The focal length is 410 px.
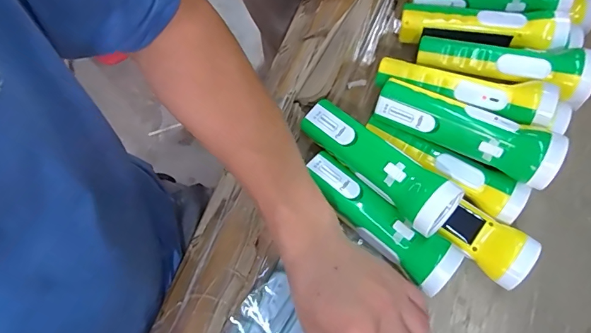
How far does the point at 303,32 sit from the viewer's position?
51.1 centimetres

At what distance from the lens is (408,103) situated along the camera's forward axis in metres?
0.39

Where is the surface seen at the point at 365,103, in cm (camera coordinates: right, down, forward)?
(8.2, -7.4, 47.9)

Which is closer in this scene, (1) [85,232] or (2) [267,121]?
(1) [85,232]

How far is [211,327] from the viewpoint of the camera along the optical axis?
1.176 feet

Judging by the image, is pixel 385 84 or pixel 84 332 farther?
pixel 385 84

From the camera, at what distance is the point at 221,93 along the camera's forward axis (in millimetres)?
324

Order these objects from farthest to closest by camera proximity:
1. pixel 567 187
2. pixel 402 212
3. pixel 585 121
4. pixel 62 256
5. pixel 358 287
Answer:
pixel 585 121
pixel 567 187
pixel 402 212
pixel 358 287
pixel 62 256

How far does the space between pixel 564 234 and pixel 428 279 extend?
0.16 meters

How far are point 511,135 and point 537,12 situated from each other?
0.536 ft

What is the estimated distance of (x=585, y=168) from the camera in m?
0.44

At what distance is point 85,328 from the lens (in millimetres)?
297

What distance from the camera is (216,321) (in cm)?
36.1

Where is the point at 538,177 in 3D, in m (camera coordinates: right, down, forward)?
(0.218, 0.010, 0.365)

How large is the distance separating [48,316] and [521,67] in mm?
446

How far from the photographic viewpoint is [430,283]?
0.36m

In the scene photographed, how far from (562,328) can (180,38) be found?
1.394 ft

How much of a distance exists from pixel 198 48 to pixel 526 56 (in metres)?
0.31

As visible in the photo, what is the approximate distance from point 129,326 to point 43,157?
0.18 meters

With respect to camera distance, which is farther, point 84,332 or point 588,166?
point 588,166

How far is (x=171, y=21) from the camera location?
1.044ft

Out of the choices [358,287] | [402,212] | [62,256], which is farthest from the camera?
[402,212]

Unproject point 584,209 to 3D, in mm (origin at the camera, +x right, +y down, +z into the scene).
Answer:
(298, 44, 421)
